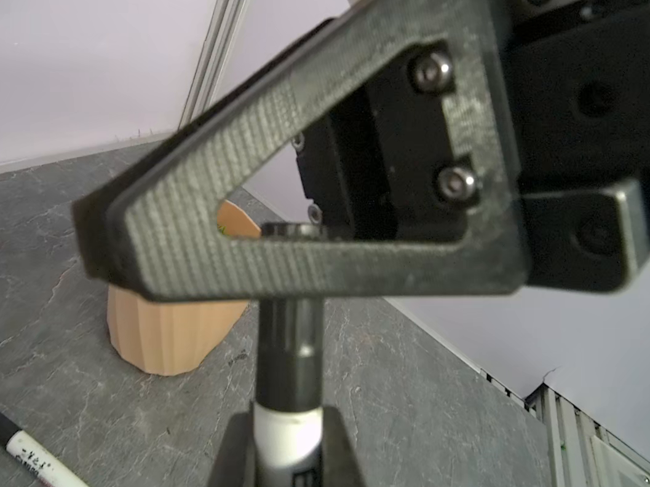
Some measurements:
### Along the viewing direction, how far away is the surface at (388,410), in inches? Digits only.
19.5

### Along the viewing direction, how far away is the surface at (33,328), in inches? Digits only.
13.6

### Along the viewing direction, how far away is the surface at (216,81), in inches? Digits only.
28.6

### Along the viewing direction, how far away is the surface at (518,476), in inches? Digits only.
20.6

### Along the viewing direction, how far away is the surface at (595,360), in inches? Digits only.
26.3

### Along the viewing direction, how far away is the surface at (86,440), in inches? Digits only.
12.2

